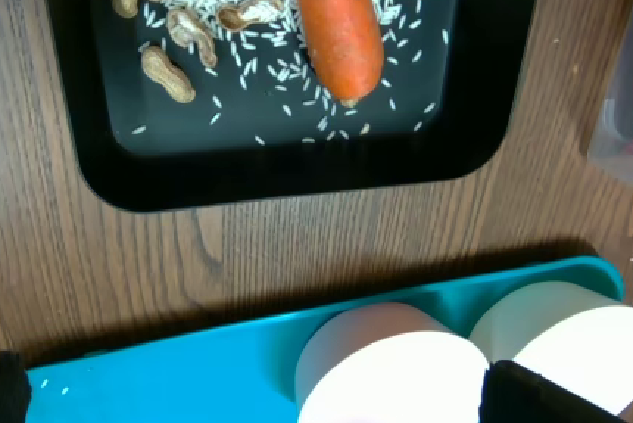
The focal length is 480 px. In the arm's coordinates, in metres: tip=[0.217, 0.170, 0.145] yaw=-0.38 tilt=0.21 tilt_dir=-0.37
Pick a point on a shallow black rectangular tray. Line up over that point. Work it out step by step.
Shallow black rectangular tray: pixel (190, 165)
Where the gripper would land: (188, 143)
Offset right in the image ≈ 0.001 m
Offset up in the image ≈ -0.009 m
Image right, in the arm's axes = (cos(yaw), sin(yaw)) = (cos(-0.38), sin(-0.38)) = (0.929, -0.371)
Image up, in the arm's axes = (-sin(yaw), cos(yaw)) = (0.371, 0.929)
Move = offset right × image right + offset up × image up = 0.001 × (0.929, -0.371) + (-0.009) × (0.371, 0.929) = (-0.002, -0.009) m
Goal = tip + move = (0.217, 0.170) + (-0.002, -0.009) = (0.215, 0.161) m
Length of the move = √((-0.002)² + (-0.009)²) = 0.009 m
Lined up to begin with (within 0.02 m)? 0.009 < 0.02, so yes
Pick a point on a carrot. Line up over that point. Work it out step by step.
Carrot: pixel (337, 11)
Where the gripper would land: (188, 143)
Offset right in the image ≈ 0.060 m
Offset up in the image ≈ 0.061 m
Image right, in the arm's axes = (cos(yaw), sin(yaw)) = (cos(-0.38), sin(-0.38)) = (0.929, -0.371)
Image up, in the arm's axes = (-sin(yaw), cos(yaw)) = (0.371, 0.929)
Move = offset right × image right + offset up × image up = 0.060 × (0.929, -0.371) + 0.061 × (0.371, 0.929) = (0.078, 0.034) m
Goal = tip + move = (0.217, 0.170) + (0.078, 0.034) = (0.295, 0.204) m
Length of the move = √(0.078² + 0.034²) = 0.085 m
Lined up to begin with (within 0.02 m)? 0.085 ≥ 0.02, so no
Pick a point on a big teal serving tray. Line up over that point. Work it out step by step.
Big teal serving tray: pixel (174, 404)
Where the gripper would land: (188, 143)
Offset right in the image ≈ -0.018 m
Offset up in the image ≈ -0.170 m
Image right, in the arm's axes = (cos(yaw), sin(yaw)) = (cos(-0.38), sin(-0.38)) = (0.929, -0.371)
Image up, in the arm's axes = (-sin(yaw), cos(yaw)) = (0.371, 0.929)
Move = offset right × image right + offset up × image up = -0.018 × (0.929, -0.371) + (-0.170) × (0.371, 0.929) = (-0.080, -0.151) m
Goal = tip + move = (0.217, 0.170) + (-0.080, -0.151) = (0.137, 0.019) m
Length of the move = √((-0.080)² + (-0.151)²) = 0.171 m
Lined up to begin with (within 0.02 m)? 0.171 ≥ 0.02, so no
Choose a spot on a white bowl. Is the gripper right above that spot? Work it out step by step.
White bowl: pixel (583, 339)
Where the gripper would land: (188, 143)
Offset right in the image ≈ 0.223 m
Offset up in the image ≈ -0.120 m
Image right, in the arm's axes = (cos(yaw), sin(yaw)) = (cos(-0.38), sin(-0.38)) = (0.929, -0.371)
Image up, in the arm's axes = (-sin(yaw), cos(yaw)) = (0.371, 0.929)
Move = offset right × image right + offset up × image up = 0.223 × (0.929, -0.371) + (-0.120) × (0.371, 0.929) = (0.163, -0.194) m
Goal = tip + move = (0.217, 0.170) + (0.163, -0.194) = (0.380, -0.024) m
Length of the move = √(0.163² + (-0.194)²) = 0.253 m
Lined up (within 0.02 m)? 0.253 ≥ 0.02, so no
